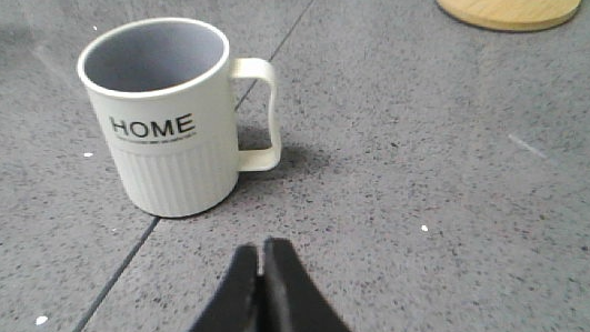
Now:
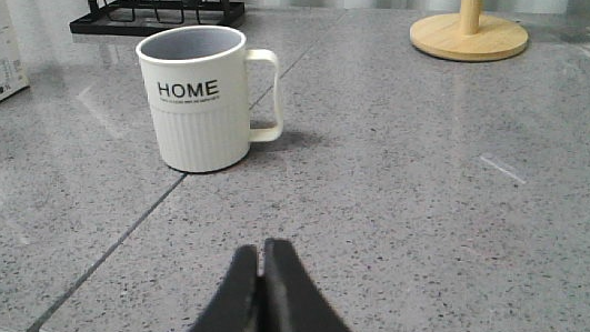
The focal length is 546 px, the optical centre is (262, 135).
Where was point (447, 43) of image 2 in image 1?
[482, 5]
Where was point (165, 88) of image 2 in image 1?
[120, 125]
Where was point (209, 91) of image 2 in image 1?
[181, 128]
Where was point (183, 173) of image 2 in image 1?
[155, 218]
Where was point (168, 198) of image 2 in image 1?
[135, 260]
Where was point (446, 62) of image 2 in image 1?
[480, 32]
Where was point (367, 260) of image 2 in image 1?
out of view
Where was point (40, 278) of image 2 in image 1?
out of view
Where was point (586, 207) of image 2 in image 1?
out of view
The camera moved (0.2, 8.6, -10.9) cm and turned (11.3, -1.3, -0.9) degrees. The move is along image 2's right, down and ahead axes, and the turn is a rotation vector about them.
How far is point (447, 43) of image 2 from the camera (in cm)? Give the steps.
In image 1: (482, 5)
Lens distortion: small
Corrected for the turn = (482, 5) rotated by (-11.3, 1.3, 0.9) degrees = (492, 118)
Parallax in y = 118 - 43 = 75 px
Pixels from centre = 118 - 135 = -17 px
Depth = (focal length · move down - pixels from centre · move ahead) / parallax = (546 · 8.6 - (-17) · (-10.9)) / 75 = (4695.6 - 185.3) / 75 = 4510.3 / 75 = 60.1 cm
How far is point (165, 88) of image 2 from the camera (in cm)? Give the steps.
In image 1: (120, 125)
Lens distortion: small
Corrected for the turn = (120, 125) rotated by (-11.3, 1.3, 0.9) degrees = (130, 231)
Parallax in y = 231 - 88 = 143 px
Pixels from centre = 231 - 135 = 96 px
Depth = (focal length · move down - pixels from centre · move ahead) / parallax = (546 · 8.6 - 96 · (-10.9)) / 143 = (4695.6 - (-1046.4)) / 143 = 5742 / 143 = 40.2 cm
